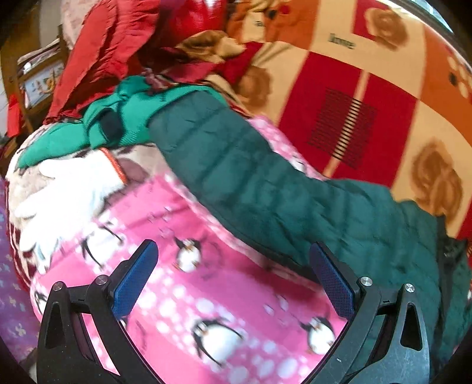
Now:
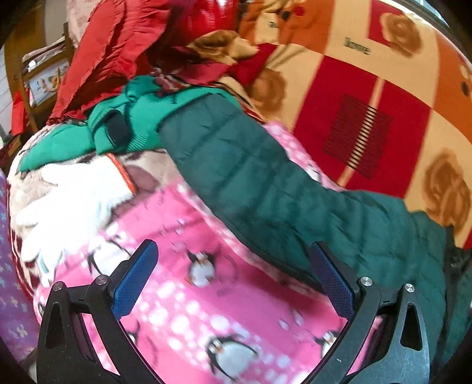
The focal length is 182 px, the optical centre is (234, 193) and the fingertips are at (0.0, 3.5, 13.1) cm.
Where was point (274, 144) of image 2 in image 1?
[257, 136]
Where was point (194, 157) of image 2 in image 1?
[181, 149]
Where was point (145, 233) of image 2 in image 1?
[135, 219]
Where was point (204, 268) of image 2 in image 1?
[190, 254]
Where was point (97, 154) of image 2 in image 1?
[92, 149]
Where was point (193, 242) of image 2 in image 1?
[180, 229]
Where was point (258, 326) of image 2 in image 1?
[244, 311]
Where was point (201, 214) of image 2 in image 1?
[187, 201]
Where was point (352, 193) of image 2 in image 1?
[336, 182]
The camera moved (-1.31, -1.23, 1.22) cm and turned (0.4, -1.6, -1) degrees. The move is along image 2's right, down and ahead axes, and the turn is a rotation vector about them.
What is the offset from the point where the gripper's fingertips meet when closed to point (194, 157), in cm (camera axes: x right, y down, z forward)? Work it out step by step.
Match in image 1: (181, 149)
Lens distortion: small
Corrected for the turn = (181, 149) rotated by (-0.4, 1.6, 1) degrees = (187, 150)
Parallax in x = 187 - 194 = -7 px, too small to triangulate
Estimated depth ≈ 19.0 cm
Right of the camera = (x - centre x) × depth / focal length = (194 - 234) × 19.0 / 182 = -4.2 cm
Down from the camera = (y - centre y) × depth / focal length = (157 - 193) × 19.0 / 182 = -3.8 cm
From the fingertips = (right, down, depth) - fingertips = (-4.2, -3.8, 19.0) - (0.0, 3.5, 13.1) = (-4.2, -7.3, 5.9) cm
Between the fingers? no
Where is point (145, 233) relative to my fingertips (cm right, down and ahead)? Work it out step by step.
Match in image 1: (135, 219)
Lens distortion: noticeable, but triangulation still works here
Corrected for the turn = (135, 219) rotated by (-0.4, 1.6, 1) degrees = (141, 218)
Parallax in y = 218 - 233 = -15 px
Pixels from centre = 218 - 193 = 25 px
Depth = (focal length × move down - pixels from centre × move ahead) / parallax = (182 × (-1.23) - 25 × 1.22) / (-15) = (-223.86 - 30.5) / (-15) = -254.36 / (-15) = 17.0 cm
Right of the camera ≈ -9.3 cm
Down from the camera ≈ 4.1 cm
From the fingertips = (right, down, depth) - fingertips = (-9.3, 4.1, 17.0) - (0.0, 3.5, 13.1) = (-9.3, 0.6, 3.9) cm
Between the fingers? no
